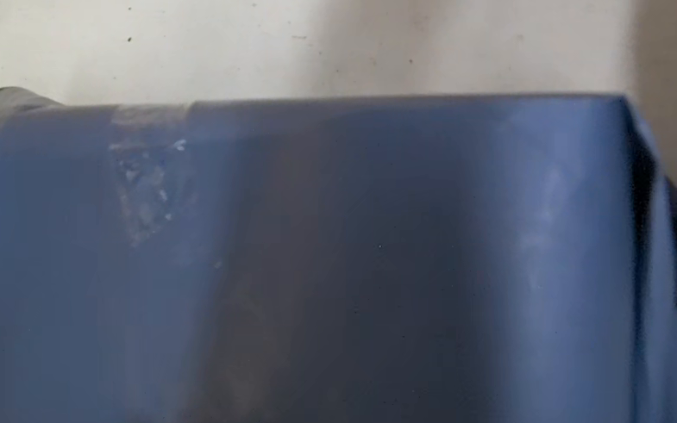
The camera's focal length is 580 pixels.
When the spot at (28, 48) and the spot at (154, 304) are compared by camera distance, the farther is the spot at (28, 48).
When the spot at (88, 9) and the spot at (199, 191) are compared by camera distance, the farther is the spot at (88, 9).
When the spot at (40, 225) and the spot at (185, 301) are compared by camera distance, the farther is the spot at (40, 225).
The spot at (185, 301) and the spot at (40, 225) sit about 0.04 m from each other.
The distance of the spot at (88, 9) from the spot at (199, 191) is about 0.21 m.
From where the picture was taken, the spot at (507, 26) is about 0.15 m away.
